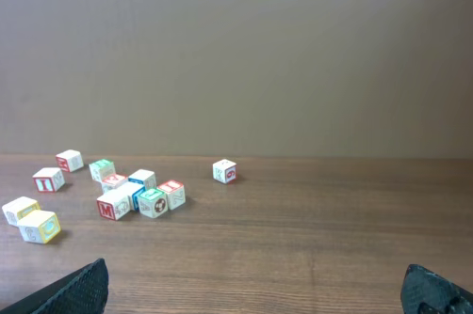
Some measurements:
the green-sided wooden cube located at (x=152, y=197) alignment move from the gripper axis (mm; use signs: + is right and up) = [-147, -146]
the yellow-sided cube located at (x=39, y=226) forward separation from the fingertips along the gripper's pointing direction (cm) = 23.6
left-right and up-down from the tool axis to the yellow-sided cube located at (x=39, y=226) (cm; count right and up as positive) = [-26.9, -15.1]
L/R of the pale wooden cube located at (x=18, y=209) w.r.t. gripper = left
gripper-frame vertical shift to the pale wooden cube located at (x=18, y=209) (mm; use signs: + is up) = -148
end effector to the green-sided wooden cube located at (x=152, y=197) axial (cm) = 30.0
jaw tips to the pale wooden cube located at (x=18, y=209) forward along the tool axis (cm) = 27.1
